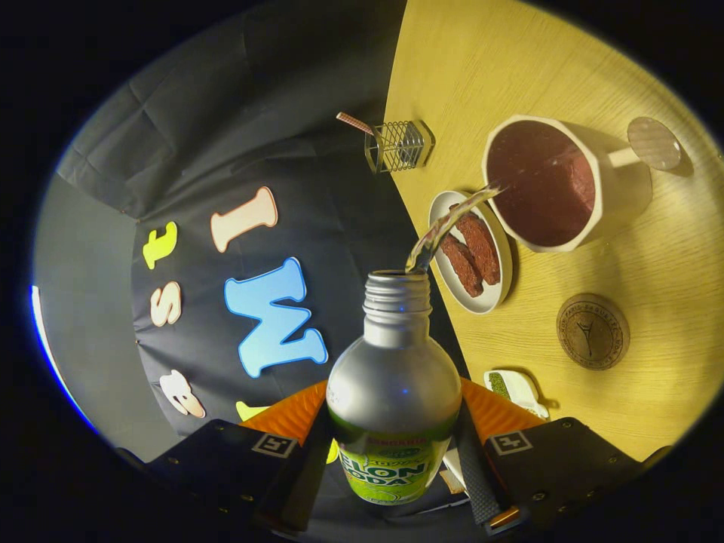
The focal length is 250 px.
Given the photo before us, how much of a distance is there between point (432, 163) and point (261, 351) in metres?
0.653

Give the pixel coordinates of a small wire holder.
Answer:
(398, 145)

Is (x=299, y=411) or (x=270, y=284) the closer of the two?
(x=299, y=411)

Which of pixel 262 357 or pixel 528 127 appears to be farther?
pixel 262 357

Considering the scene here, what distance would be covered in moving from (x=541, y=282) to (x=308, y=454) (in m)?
0.244

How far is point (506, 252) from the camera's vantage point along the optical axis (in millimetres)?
220

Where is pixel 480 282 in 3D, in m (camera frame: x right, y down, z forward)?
(0.152, 0.015, 0.294)

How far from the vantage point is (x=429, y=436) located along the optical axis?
81 millimetres

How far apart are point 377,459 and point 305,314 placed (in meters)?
0.560

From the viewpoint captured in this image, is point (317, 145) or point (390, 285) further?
point (317, 145)

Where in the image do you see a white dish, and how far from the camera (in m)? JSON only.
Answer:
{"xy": [516, 388], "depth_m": 0.253}

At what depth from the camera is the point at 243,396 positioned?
1.922ft

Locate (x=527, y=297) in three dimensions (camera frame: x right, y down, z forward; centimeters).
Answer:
(17.6, 3.1, 22.1)

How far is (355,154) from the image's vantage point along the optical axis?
0.732 metres

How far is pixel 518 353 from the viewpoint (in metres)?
0.260

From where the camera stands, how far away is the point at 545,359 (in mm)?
207

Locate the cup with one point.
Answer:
[618, 193]

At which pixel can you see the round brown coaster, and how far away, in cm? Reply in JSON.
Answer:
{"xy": [593, 332], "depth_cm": 13.2}

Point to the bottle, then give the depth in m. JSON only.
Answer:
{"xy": [392, 392], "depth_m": 0.084}

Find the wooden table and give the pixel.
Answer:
(507, 67)

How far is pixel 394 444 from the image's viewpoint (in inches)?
3.13

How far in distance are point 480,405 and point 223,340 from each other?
74.6cm

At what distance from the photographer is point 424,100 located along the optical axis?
0.302 m
